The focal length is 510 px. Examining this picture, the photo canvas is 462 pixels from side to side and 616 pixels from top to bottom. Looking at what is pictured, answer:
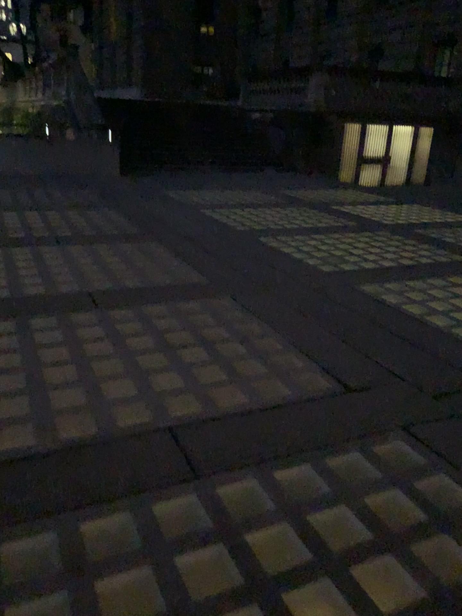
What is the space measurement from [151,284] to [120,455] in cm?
245

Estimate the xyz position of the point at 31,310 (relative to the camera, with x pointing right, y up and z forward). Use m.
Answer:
(-1.48, -0.07, 3.82)

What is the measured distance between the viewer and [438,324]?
13.5 feet

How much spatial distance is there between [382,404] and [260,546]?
4.21ft

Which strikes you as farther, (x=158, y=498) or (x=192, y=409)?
(x=192, y=409)

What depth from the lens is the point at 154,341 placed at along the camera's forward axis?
11.4ft

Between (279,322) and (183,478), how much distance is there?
77.6 inches

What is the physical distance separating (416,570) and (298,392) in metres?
1.25

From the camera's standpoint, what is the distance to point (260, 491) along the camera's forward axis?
83.3 inches

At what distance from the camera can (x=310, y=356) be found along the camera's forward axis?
342 cm

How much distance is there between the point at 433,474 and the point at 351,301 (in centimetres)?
243

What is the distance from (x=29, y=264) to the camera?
15.7 feet

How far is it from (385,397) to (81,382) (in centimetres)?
172

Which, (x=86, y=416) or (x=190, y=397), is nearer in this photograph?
(x=86, y=416)

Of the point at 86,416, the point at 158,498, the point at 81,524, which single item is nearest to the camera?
the point at 81,524

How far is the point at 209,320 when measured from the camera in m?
3.89

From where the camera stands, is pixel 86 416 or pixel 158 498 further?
pixel 86 416

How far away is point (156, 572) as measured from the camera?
1707 millimetres

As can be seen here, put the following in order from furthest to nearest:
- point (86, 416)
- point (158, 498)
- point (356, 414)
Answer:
point (356, 414)
point (86, 416)
point (158, 498)

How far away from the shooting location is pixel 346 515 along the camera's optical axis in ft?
6.67

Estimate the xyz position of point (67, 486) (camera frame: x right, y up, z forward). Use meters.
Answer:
(-0.65, -0.74, 2.06)

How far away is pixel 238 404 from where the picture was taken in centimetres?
278

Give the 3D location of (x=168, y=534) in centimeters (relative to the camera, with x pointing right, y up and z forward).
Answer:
(-23, -85, 188)
